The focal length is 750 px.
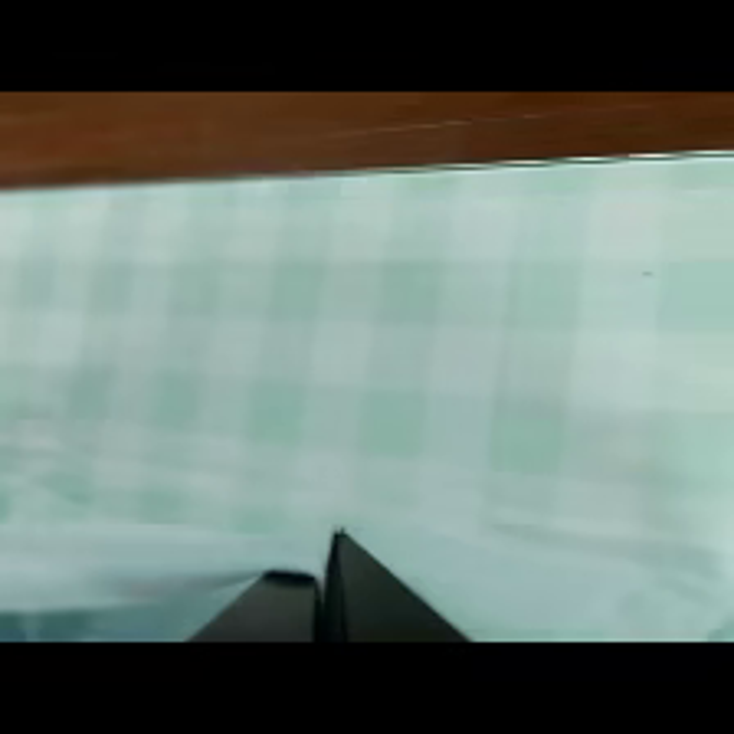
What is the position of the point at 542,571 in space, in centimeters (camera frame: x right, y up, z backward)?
(11.7, -8.6, -39.3)

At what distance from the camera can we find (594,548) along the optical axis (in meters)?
0.387

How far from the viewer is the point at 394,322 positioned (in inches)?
18.23

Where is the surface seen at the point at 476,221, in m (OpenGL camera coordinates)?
(0.096, 0.113, -0.454)

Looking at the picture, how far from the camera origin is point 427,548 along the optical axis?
419 mm

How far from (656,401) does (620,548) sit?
7.8 centimetres

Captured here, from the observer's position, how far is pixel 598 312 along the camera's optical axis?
413 mm

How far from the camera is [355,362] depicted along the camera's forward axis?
1.534ft

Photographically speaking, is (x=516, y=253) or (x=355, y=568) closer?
(x=355, y=568)

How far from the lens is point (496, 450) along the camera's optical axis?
0.414 meters

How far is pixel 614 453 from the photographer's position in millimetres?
392

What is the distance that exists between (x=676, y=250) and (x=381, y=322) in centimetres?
16.8

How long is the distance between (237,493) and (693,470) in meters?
0.258

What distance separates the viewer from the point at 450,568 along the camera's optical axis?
0.415m

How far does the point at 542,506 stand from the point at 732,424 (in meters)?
0.100

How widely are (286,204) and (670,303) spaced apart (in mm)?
252

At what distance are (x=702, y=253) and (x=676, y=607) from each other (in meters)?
0.183

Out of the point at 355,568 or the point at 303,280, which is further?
the point at 303,280

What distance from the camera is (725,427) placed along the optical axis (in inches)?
14.70

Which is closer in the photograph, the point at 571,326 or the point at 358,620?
the point at 358,620

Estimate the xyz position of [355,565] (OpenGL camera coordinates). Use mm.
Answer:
(8, -36, -171)
